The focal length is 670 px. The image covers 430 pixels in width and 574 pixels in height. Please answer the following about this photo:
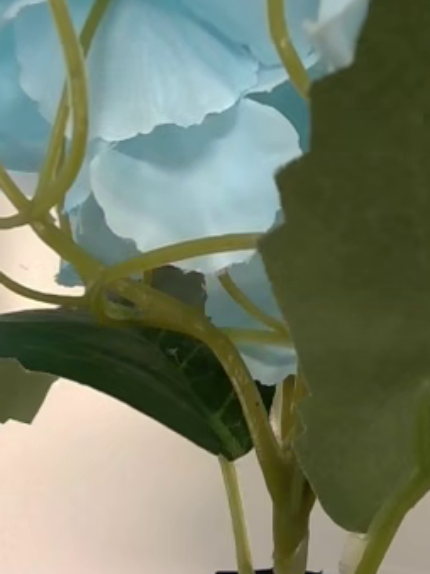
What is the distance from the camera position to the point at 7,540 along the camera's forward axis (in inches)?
10.84

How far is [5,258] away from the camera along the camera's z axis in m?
0.292

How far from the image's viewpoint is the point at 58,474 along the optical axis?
27.8 centimetres

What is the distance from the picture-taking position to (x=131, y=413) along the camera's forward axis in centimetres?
28.1

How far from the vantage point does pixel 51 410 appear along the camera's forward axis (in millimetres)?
282

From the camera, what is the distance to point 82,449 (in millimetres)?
280

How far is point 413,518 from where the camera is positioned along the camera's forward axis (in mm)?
270

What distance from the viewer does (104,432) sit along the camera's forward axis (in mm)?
280

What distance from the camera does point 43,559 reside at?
27.4cm
